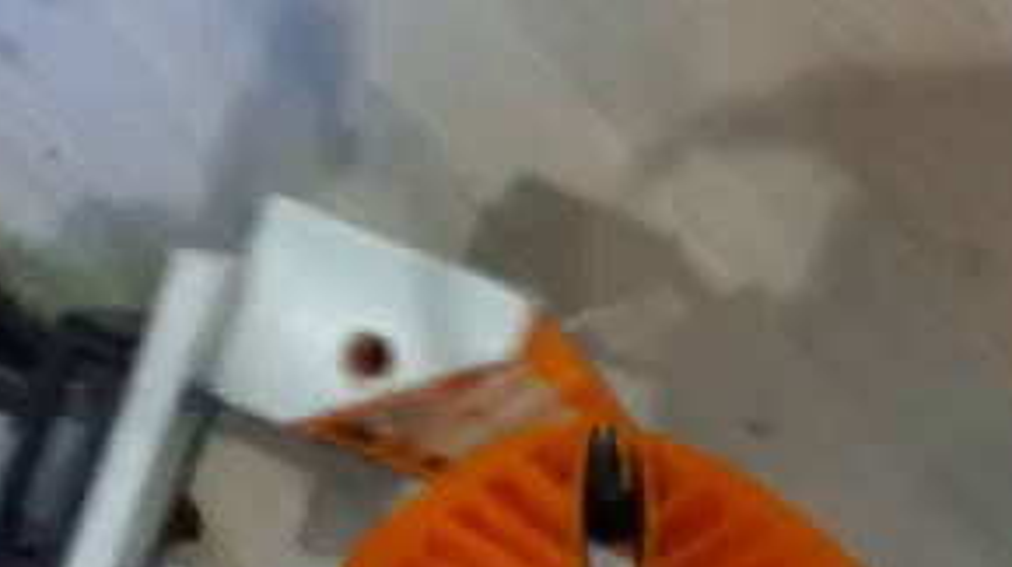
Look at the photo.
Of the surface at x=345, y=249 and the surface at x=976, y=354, the surface at x=345, y=249 is higher.
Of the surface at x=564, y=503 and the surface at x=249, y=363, the surface at x=249, y=363 is lower.
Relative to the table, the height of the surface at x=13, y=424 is 18.8 cm.
